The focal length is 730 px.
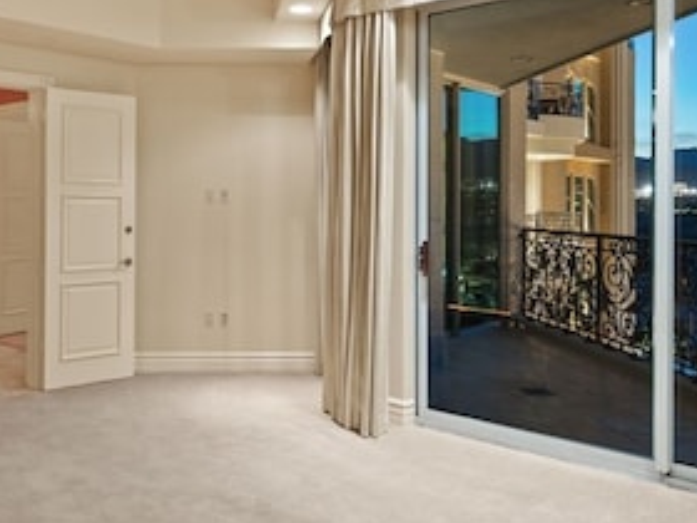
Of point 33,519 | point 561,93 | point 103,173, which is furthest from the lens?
point 103,173

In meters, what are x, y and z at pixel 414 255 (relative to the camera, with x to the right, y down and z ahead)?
(0.36, -0.05, 4.50)

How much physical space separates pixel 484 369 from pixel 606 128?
1.69 m

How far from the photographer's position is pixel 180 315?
564cm

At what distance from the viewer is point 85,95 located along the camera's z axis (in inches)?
194

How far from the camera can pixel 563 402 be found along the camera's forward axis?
466 cm

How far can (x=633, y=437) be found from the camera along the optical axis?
166 inches

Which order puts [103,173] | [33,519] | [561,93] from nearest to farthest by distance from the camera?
[33,519], [561,93], [103,173]

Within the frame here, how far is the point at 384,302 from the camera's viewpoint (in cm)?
425

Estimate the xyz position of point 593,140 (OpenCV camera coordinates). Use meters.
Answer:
(1.28, -0.67, 4.14)

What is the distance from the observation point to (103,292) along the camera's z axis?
5235mm

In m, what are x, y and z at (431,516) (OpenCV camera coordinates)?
(0.32, 1.05, 3.26)

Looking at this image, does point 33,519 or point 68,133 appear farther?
point 68,133

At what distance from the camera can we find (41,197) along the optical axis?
191 inches

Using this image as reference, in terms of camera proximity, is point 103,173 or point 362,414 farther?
point 103,173

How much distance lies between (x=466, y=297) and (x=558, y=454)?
3.45 feet

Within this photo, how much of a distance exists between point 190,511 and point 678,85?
292 cm

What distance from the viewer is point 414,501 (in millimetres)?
3401

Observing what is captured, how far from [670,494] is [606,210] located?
1409 mm

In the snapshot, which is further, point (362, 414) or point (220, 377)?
point (220, 377)

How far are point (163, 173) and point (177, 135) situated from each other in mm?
316

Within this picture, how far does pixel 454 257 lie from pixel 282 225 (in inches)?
61.5

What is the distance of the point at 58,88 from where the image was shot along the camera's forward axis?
16.0 feet
